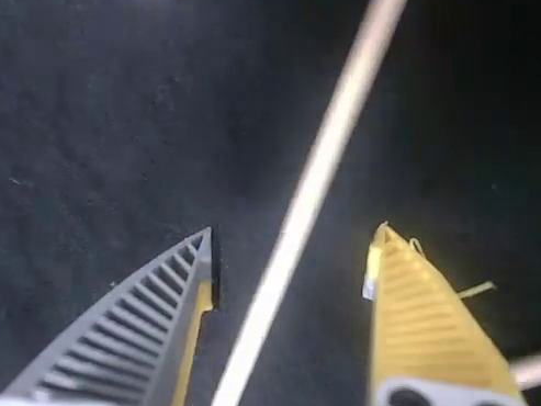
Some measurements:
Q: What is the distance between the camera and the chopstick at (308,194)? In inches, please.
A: In this image, the depth of the chopstick at (308,194) is roughly 5.6 in.
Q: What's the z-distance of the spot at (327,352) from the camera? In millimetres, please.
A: The camera sees the spot at (327,352) at a depth of 154 mm.
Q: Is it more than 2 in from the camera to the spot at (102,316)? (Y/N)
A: Y
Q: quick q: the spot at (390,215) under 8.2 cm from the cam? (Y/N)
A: N
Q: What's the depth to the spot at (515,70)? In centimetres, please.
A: The distance between the lens and the spot at (515,70) is 12.9 cm.
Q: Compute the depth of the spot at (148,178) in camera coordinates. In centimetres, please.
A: The estimated depth of the spot at (148,178) from the camera is 14.6 cm.
